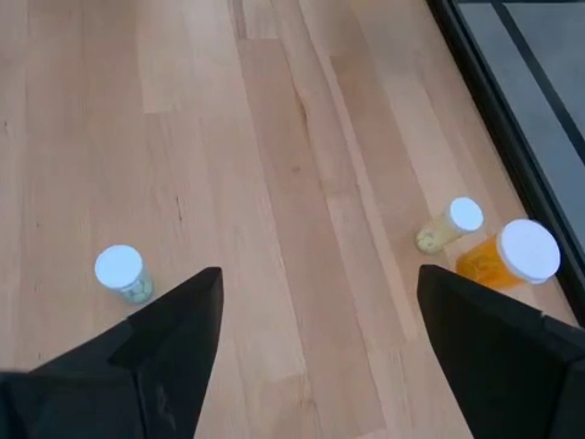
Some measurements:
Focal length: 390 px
In this image, the depth of the yellowish bottle @ (460,220) is roughly 11.3 in.
In this image, the yellowish bottle @ (460,220) sits on the gripper's right.
